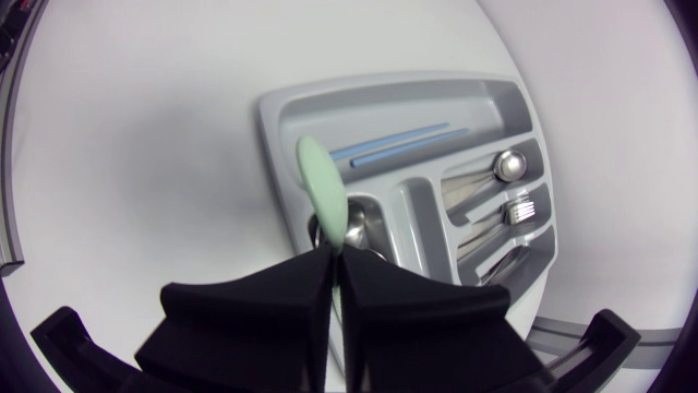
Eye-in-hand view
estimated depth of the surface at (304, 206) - 17 cm
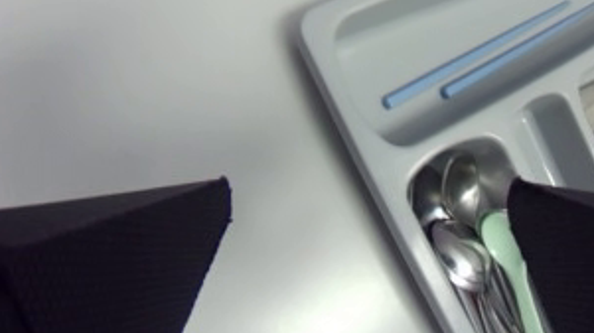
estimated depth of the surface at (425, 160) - 21 cm
